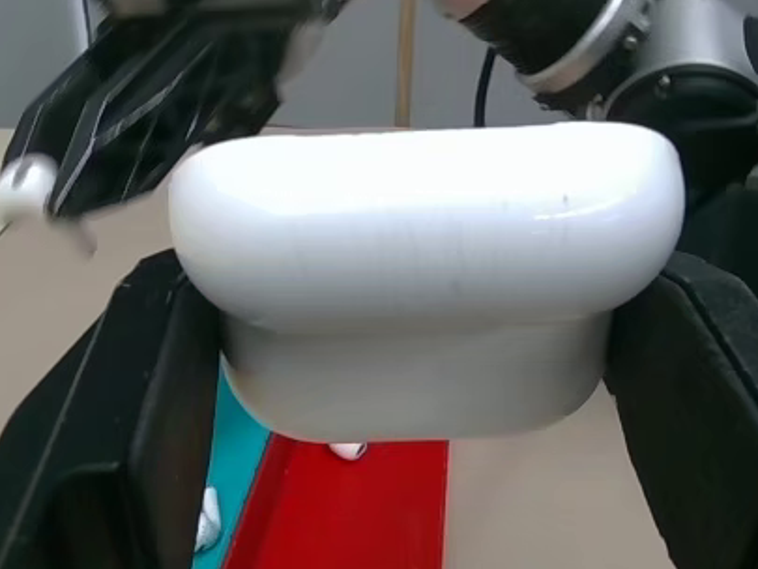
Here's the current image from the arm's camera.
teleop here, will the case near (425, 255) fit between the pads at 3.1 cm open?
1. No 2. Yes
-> 1.
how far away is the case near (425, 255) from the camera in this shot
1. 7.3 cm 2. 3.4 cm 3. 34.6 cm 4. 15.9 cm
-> 1.
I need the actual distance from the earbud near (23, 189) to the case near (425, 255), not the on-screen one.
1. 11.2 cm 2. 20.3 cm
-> 1.
